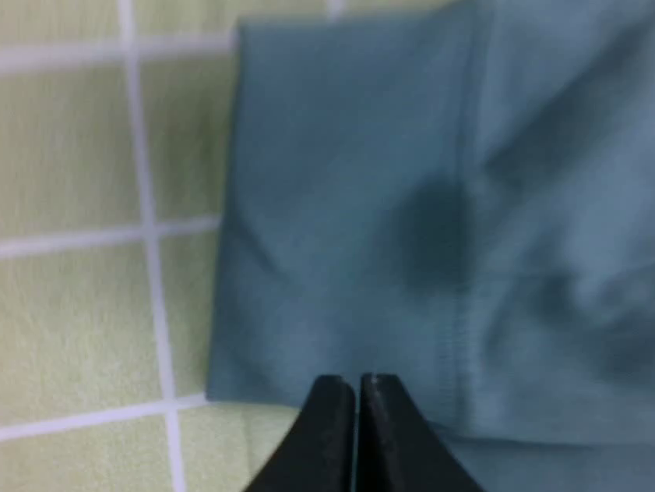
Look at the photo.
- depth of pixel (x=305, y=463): 9 centimeters
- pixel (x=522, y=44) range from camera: 16 centimeters
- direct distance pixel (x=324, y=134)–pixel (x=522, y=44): 5 centimeters
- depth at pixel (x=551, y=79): 16 centimeters
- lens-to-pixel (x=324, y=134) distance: 15 centimeters
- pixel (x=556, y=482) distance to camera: 17 centimeters
